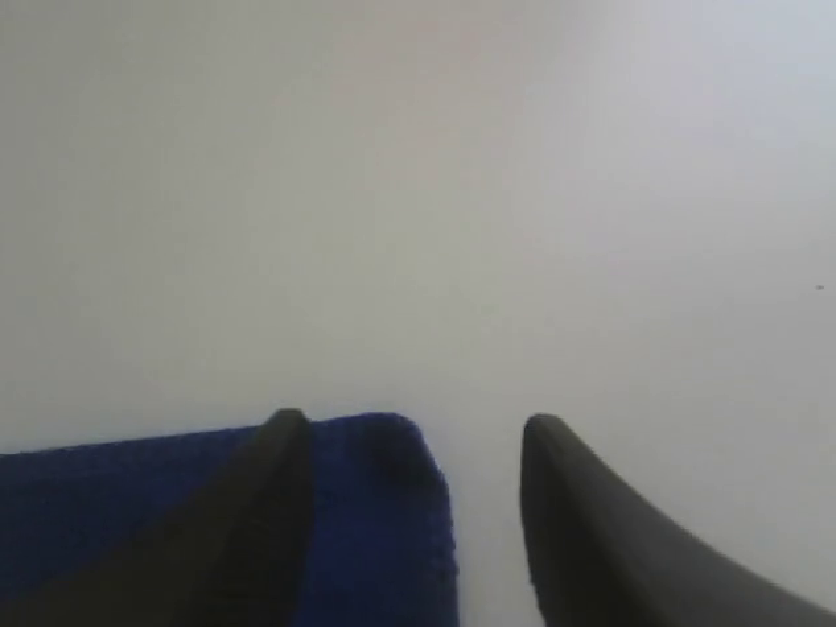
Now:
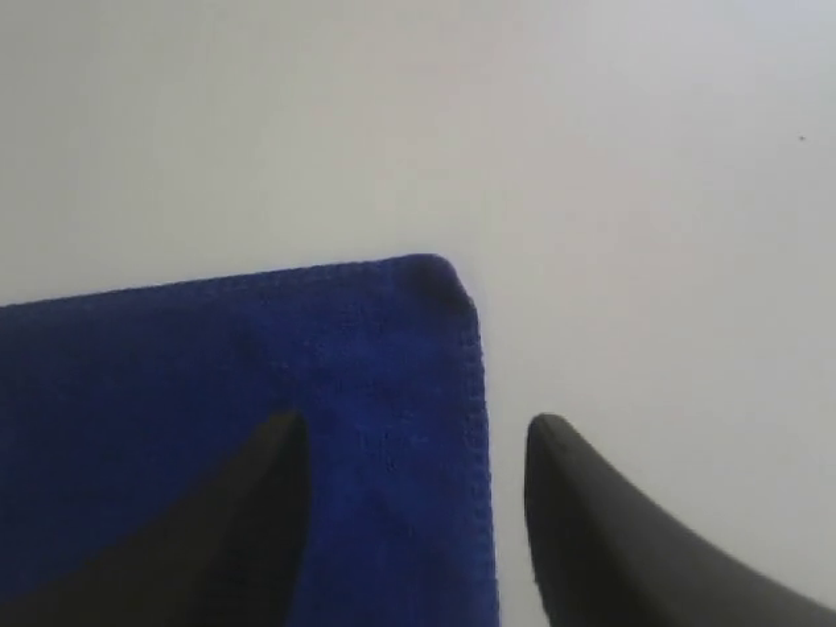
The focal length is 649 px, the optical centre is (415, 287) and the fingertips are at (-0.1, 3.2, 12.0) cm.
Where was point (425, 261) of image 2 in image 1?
[385, 423]
